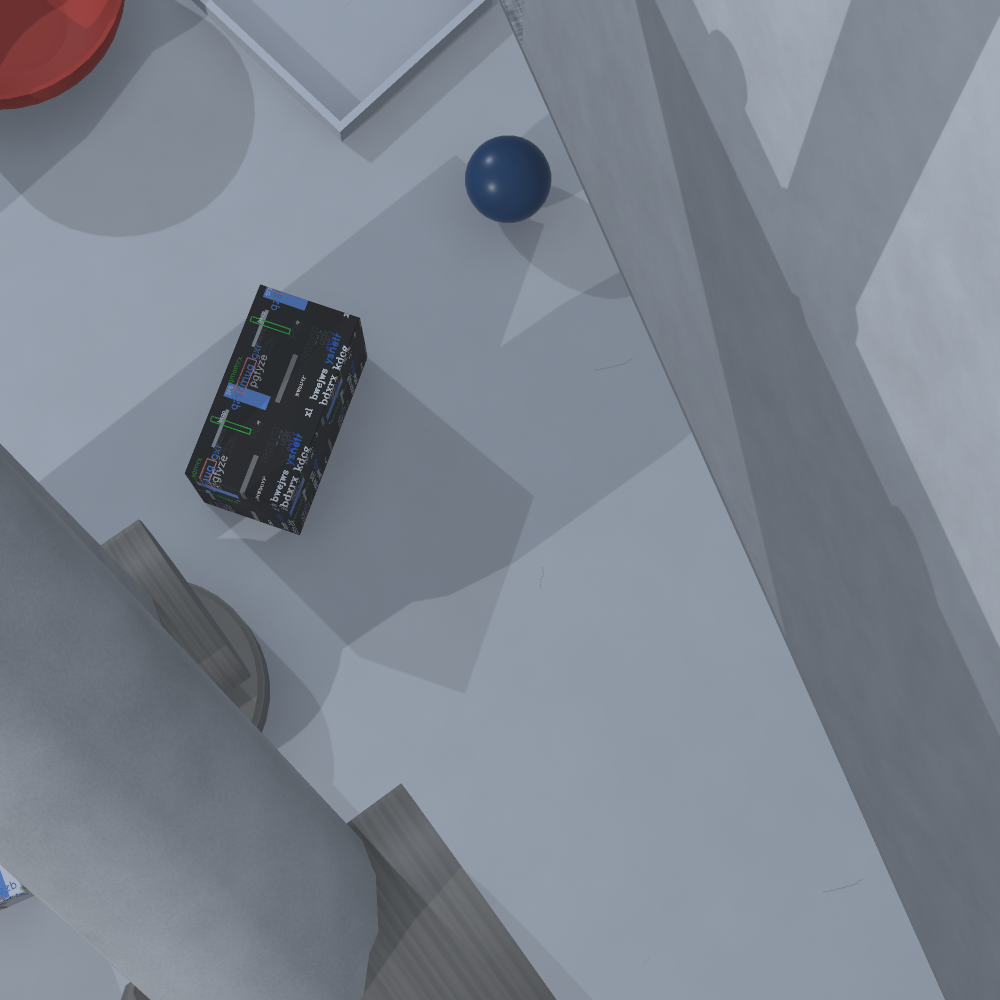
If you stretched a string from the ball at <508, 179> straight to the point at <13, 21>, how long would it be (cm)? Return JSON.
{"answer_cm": 36.6}
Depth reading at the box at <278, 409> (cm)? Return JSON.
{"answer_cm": 103.9}
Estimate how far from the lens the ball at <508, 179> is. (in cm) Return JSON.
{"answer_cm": 110.2}
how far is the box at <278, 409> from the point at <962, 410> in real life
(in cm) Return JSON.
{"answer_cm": 42.5}
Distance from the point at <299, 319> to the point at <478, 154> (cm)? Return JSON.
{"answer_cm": 16.8}
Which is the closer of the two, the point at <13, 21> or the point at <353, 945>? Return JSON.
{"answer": "point at <353, 945>"}
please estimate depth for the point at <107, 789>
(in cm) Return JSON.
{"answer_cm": 47.4}
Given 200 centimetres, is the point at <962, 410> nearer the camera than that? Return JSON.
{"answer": true}
